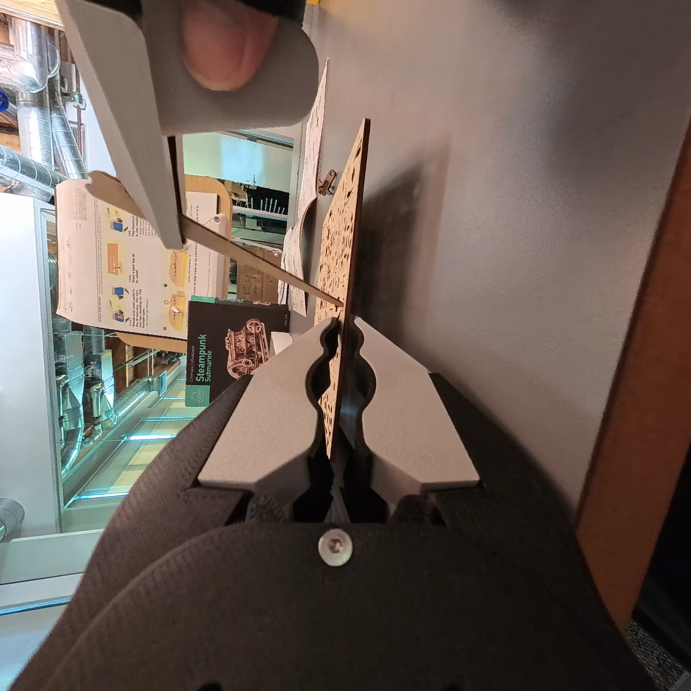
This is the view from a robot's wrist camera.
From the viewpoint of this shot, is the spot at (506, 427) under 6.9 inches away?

Yes

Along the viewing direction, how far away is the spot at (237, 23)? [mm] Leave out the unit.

73

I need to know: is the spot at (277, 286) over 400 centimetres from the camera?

No

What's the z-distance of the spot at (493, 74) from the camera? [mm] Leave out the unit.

90

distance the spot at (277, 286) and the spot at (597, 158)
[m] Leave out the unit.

2.98

